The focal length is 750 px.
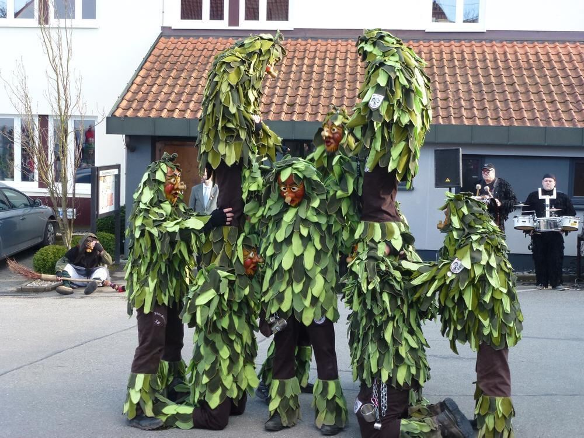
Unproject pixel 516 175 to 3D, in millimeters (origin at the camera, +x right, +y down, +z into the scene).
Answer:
(3686, -714, 12367)

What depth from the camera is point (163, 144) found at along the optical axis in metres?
13.2

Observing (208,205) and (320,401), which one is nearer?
(320,401)

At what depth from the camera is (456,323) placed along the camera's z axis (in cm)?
484

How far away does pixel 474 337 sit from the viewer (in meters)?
4.77

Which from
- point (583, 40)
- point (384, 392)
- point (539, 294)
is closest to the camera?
point (384, 392)

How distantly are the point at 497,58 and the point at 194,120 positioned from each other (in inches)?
222

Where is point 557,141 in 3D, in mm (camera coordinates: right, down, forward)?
(4140, -1207, 11750)

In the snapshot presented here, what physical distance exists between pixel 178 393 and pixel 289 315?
122 centimetres

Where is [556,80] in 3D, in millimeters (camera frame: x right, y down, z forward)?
(4524, -2359, 12867)

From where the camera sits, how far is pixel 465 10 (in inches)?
572

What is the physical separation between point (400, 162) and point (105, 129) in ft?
27.7

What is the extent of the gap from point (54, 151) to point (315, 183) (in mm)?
10414

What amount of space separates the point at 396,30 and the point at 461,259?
10599mm

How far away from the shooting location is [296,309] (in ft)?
16.6

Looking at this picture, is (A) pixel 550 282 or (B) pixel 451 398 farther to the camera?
(A) pixel 550 282

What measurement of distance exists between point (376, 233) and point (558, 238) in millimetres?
6785

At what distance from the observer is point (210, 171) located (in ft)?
17.9

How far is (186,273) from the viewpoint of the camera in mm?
5551

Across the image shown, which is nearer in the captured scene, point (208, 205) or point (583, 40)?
point (208, 205)

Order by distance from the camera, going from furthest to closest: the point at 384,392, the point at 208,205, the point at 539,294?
1. the point at 539,294
2. the point at 208,205
3. the point at 384,392

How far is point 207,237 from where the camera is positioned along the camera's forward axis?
5.37m

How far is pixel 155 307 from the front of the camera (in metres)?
5.34
